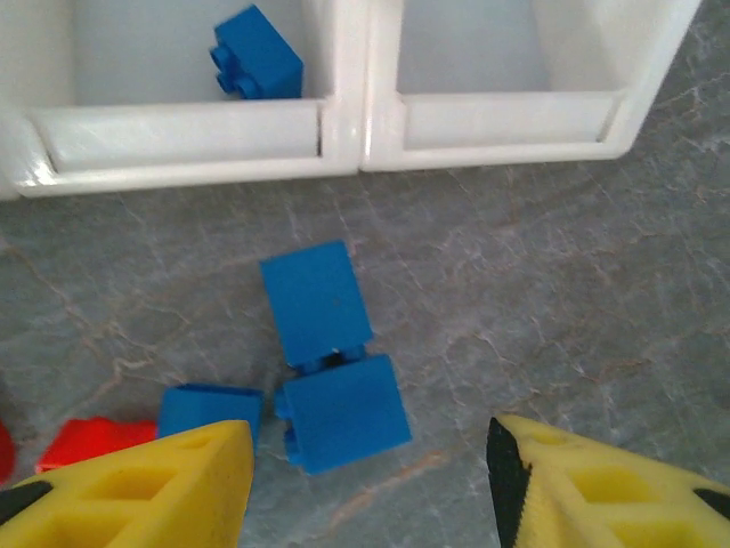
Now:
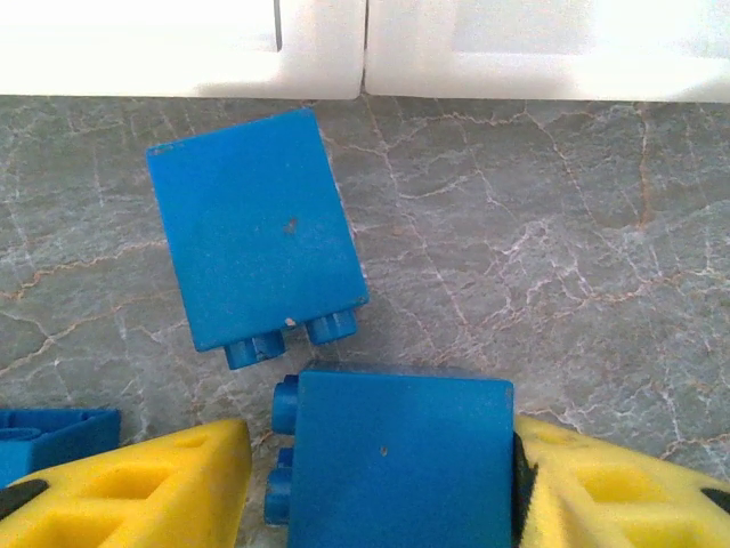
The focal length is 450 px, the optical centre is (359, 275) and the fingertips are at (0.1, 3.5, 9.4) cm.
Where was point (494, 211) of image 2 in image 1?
[431, 225]
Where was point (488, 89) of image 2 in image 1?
[424, 165]
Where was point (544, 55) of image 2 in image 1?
[451, 149]
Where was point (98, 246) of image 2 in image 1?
[207, 264]
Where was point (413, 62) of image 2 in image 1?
[386, 158]
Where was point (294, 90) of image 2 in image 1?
[324, 173]
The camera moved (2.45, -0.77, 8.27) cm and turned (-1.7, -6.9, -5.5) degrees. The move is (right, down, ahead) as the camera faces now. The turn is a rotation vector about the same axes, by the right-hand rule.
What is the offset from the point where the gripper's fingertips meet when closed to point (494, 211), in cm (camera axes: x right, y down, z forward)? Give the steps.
Same point in image 1: (431, 225)
Lens distortion: small
With the camera's turn undone = (431, 225) rotated by (1.7, 6.9, 5.5) degrees = (494, 220)
Disparity in y = 220 - 211 = 9 px, too small to triangulate
Depth ≈ 11.7 cm
Right of the camera = (x - centre x) * depth / focal length = (494 - 359) * 11.7 / 450 = 3.5 cm
Down from the camera = (y - centre y) * depth / focal length = (211 - 275) * 11.7 / 450 = -1.7 cm
From the fingertips = (right, down, depth) - fingertips = (3.5, -1.7, 11.7) - (0.1, 3.5, 9.4) = (3.4, -5.2, 2.3) cm
If I closed now, would that point be between the fingertips? no
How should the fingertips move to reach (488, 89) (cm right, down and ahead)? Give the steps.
Same point in image 1: (424, 165)
Lens distortion: small
With the camera's turn undone = (424, 165) rotated by (1.7, 6.9, 5.5) degrees = (493, 157)
Disparity in y = 157 - 89 = 68 px
Pixels from centre = 157 - 275 = -118 px
Depth = (focal length * move down - pixels from centre * move ahead) / disparity = (450 * (-0.77) - (-118) * 8.27) / 68 = (-346.5 - (-975.86)) / 68 = 629.36 / 68 = 9.3 cm
Right of the camera = (x - centre x) * depth / focal length = (488 - 359) * 9.3 / 450 = 2.7 cm
Down from the camera = (y - centre y) * depth / focal length = (89 - 275) * 9.3 / 450 = -3.8 cm
From the fingertips = (right, down, depth) - fingertips = (2.7, -3.8, 9.3) - (0.1, 3.5, 9.4) = (2.6, -7.3, -0.1) cm
If I closed now, would that point be between the fingertips? no
